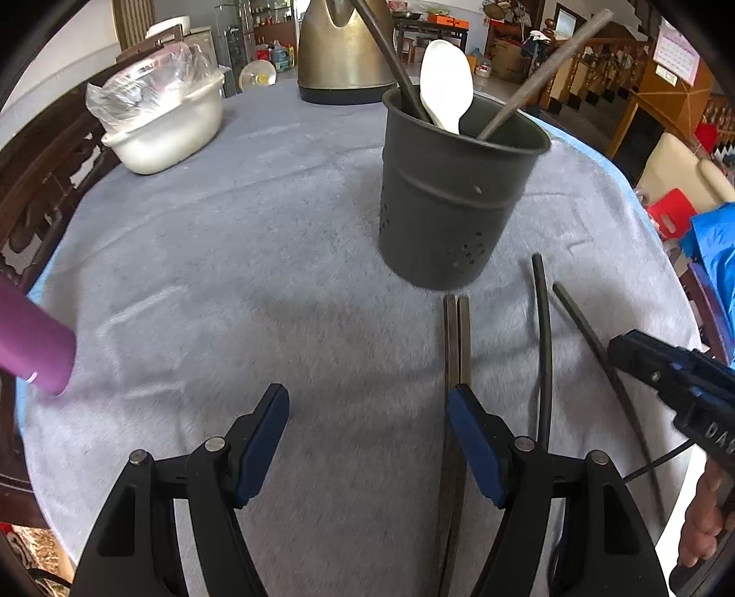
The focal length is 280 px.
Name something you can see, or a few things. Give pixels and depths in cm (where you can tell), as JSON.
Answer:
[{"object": "white spoon", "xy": [446, 87], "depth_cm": 10.6}, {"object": "purple bottle", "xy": [32, 340]}, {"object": "dark grey utensil holder", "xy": [453, 202], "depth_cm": 12.2}, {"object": "brass kettle", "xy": [342, 46]}, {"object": "plastic bag", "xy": [145, 90]}]

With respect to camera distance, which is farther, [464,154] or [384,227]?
[384,227]

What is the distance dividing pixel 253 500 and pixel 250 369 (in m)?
0.076

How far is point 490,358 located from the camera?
6.27 inches

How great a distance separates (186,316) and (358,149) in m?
0.240

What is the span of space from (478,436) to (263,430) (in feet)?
0.234

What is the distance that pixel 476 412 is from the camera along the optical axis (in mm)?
90

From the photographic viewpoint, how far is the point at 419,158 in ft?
0.360

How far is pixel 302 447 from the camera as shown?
0.437ft

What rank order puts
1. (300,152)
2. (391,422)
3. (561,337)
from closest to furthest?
1. (391,422)
2. (561,337)
3. (300,152)

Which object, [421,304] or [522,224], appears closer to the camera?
[421,304]

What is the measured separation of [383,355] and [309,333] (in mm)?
46

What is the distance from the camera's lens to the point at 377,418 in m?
0.142

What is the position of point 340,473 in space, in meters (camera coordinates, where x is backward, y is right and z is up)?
(-0.127, -0.013, -0.081)

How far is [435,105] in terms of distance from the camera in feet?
0.365

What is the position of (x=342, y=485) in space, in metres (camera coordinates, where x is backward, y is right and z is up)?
(-0.124, -0.012, -0.087)

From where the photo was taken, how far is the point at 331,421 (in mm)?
141

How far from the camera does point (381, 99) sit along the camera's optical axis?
35.1cm
